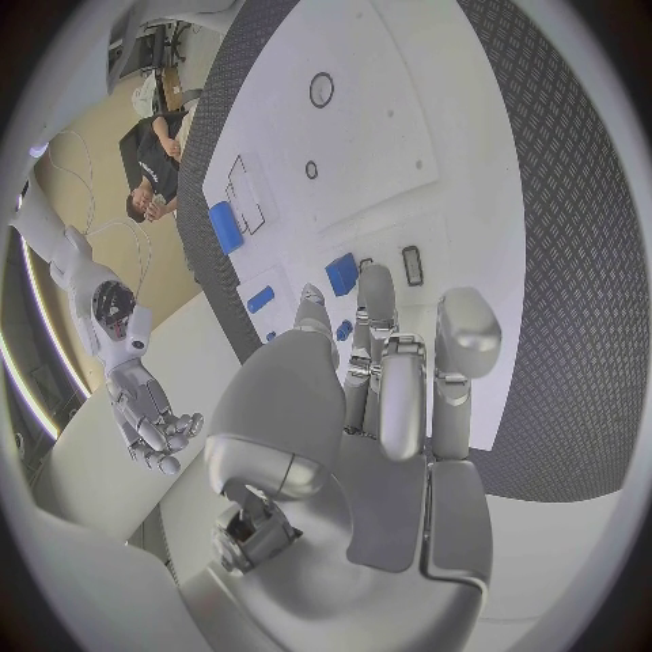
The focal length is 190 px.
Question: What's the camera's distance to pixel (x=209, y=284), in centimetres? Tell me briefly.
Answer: About 43.0 cm from the camera.

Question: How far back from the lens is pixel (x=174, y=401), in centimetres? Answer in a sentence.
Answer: It's roughly 90.4 cm from the lens.

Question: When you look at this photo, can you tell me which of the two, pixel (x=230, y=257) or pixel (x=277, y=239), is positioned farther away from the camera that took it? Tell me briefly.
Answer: Pixel (x=230, y=257), I'd say.

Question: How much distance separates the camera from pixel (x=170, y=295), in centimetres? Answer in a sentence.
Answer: It's 105.2 cm away.

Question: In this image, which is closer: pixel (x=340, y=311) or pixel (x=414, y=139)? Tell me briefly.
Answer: Going with pixel (x=414, y=139).

